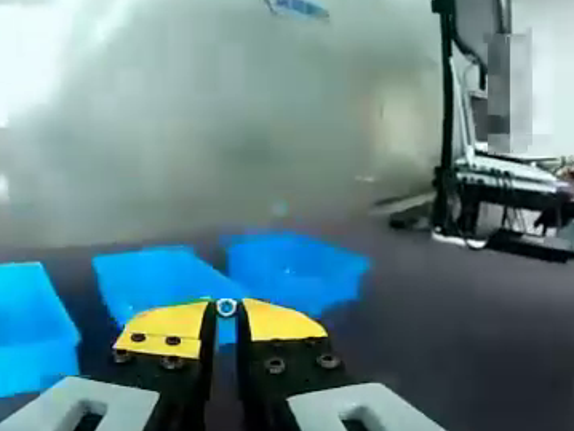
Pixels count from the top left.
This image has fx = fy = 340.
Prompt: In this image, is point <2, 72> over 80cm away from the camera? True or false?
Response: false

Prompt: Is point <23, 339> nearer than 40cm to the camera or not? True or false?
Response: true

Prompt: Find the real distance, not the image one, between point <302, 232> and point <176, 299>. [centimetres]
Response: 36.0cm

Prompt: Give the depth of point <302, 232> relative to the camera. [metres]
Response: 0.704m

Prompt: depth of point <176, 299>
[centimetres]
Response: 39.1cm

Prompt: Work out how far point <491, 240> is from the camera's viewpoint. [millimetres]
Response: 608mm

